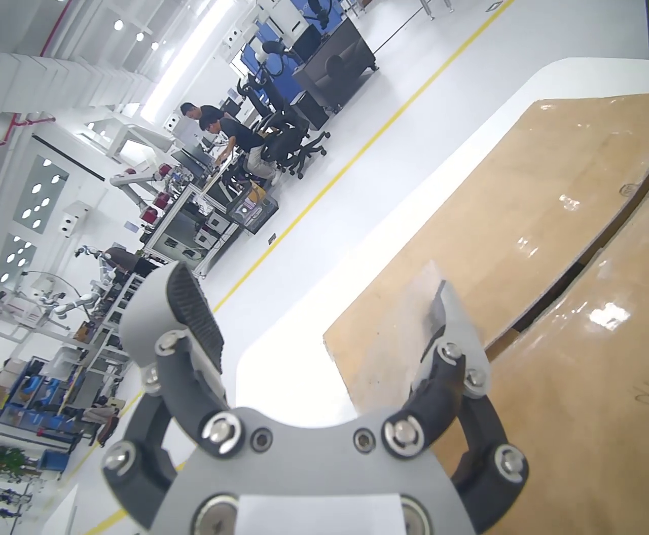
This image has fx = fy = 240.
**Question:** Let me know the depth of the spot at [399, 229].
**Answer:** 49 centimeters.

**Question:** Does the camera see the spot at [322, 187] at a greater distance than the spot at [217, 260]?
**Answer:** No.

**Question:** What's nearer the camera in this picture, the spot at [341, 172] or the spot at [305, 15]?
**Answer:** The spot at [341, 172].

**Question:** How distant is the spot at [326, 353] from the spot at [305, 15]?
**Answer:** 405 centimeters.

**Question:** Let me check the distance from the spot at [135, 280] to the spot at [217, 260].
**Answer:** 222 centimeters.

